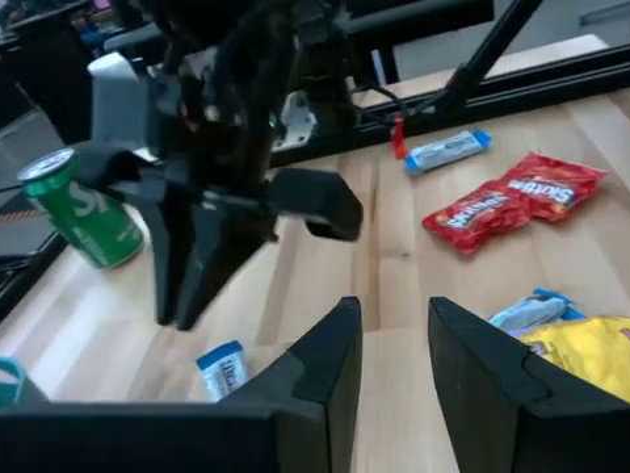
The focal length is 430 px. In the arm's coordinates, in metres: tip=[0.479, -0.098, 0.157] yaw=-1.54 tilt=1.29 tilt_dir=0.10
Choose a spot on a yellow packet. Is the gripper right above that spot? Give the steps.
Yellow packet: at (603, 347)
Going straight down, the gripper lands: below the picture
Offset right in the picture ≈ 0.091 m
Offset up in the picture ≈ 0.067 m
Picture right, in the arm's axes = (cos(yaw), sin(yaw)) = (cos(-1.54), sin(-1.54)) = (0.031, -1.000)
Picture up, in the arm's axes = (-sin(yaw), cos(yaw)) = (1.000, 0.031)
Move = offset right × picture right + offset up × picture up = 0.091 × (0.031, -1.000) + 0.067 × (1.000, 0.031) = (0.070, -0.089) m
New position = tip + move = (0.479, -0.098) + (0.070, -0.089) = (0.549, -0.187) m
Length of the move = √(0.070² + (-0.089)²) = 0.113 m
Lined up (within 0.02 m)? 0.113 ≥ 0.02, so no
